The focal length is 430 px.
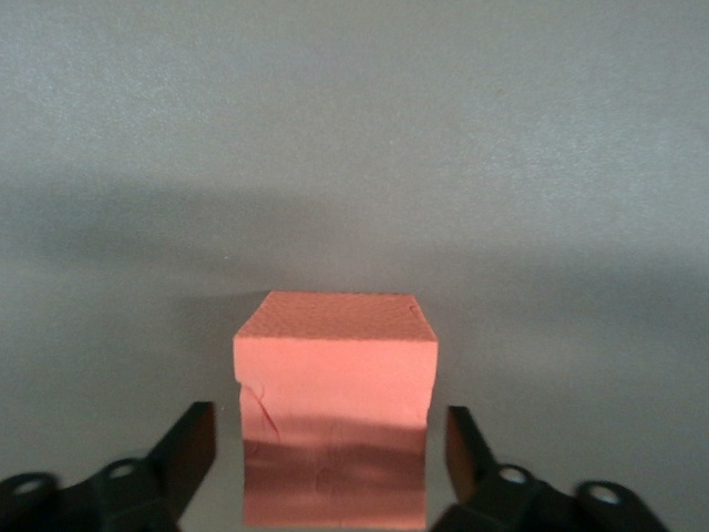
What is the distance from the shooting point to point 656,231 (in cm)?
16.9

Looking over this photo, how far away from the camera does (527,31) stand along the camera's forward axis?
155 mm

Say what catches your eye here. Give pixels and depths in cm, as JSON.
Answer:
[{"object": "orange block", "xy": [334, 388], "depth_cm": 12.1}]

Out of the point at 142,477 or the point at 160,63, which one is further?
the point at 160,63

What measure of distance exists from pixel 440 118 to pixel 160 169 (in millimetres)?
109

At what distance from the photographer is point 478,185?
16.5 cm

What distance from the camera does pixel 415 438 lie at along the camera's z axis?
4.87 inches

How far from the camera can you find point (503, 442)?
186 millimetres

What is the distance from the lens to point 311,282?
172mm

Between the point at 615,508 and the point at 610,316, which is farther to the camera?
the point at 610,316

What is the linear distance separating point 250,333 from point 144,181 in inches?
3.40

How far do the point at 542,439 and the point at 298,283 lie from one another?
0.125 m

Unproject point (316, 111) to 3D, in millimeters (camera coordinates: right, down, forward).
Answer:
(-16, -59, 160)

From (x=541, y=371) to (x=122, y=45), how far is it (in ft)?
0.682

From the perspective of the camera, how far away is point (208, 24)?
0.154 meters

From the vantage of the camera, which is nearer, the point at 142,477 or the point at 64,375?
the point at 142,477

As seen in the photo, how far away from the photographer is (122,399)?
184 millimetres

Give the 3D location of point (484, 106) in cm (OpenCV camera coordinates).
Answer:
(4.7, -6.1, 16.0)
